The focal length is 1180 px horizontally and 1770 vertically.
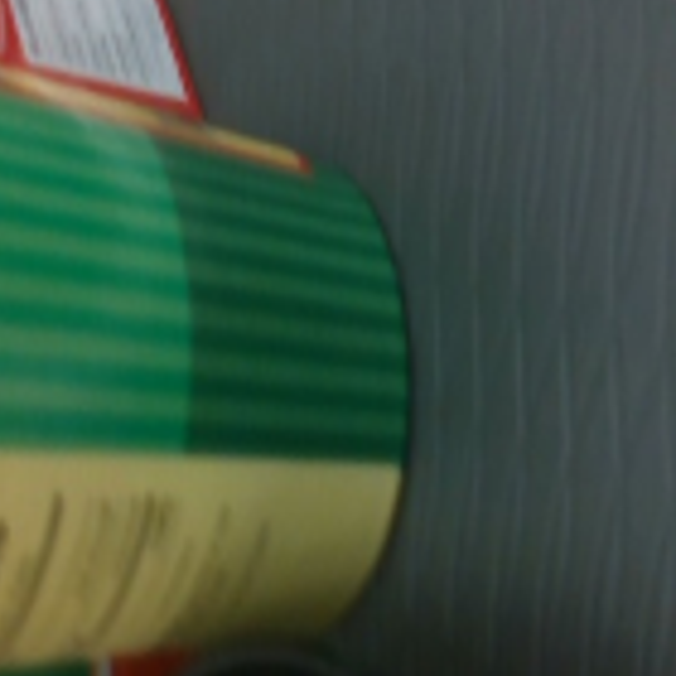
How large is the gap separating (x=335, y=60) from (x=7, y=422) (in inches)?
3.70

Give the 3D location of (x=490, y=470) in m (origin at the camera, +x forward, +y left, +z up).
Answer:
(0.201, -0.026, -0.015)

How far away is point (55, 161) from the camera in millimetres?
175

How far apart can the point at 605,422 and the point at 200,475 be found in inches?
2.51

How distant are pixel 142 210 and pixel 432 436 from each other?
60 mm

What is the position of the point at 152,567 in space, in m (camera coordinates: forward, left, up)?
(0.187, 0.029, -0.024)

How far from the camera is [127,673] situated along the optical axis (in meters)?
0.230

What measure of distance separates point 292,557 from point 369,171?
5.3 centimetres

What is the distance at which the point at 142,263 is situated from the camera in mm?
179

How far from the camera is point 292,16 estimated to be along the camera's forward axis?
24.3 cm

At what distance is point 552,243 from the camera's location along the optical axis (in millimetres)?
194

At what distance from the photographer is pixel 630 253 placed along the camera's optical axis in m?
0.184

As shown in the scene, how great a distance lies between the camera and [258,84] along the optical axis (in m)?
0.250

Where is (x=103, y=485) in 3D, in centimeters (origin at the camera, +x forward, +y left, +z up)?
(17.4, 3.4, -1.4)

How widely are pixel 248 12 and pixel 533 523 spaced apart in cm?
10.3

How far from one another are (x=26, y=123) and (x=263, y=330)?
4.3cm

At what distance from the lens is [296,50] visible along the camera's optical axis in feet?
0.794

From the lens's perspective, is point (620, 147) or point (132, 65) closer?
point (620, 147)

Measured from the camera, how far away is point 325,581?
0.211 meters

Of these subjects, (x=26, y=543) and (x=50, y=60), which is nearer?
(x=26, y=543)

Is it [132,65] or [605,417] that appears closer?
[605,417]
